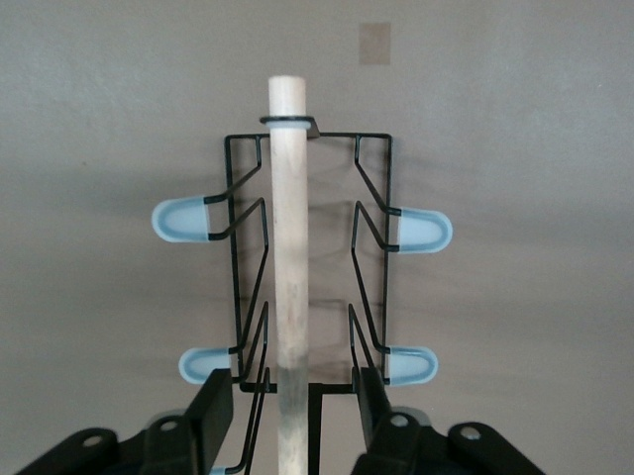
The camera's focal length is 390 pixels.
<question>depth of the surface at (149, 101)</question>
<answer>Approx. 30.3 cm</answer>
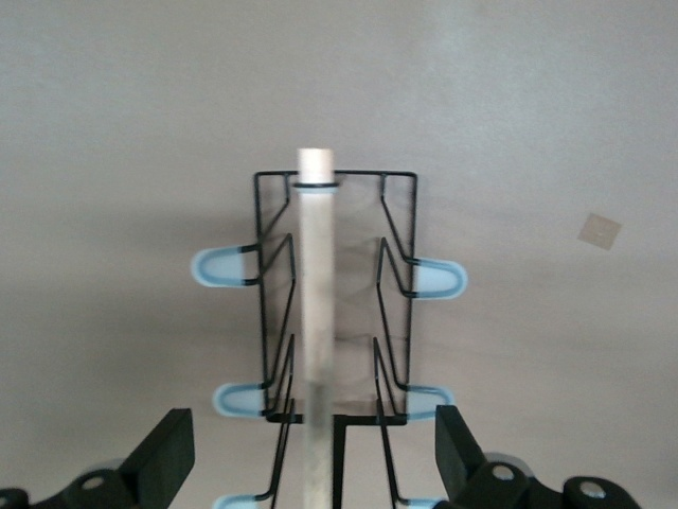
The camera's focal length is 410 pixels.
<question>depth of the surface at (78, 469)</question>
<answer>Approx. 41.7 cm</answer>
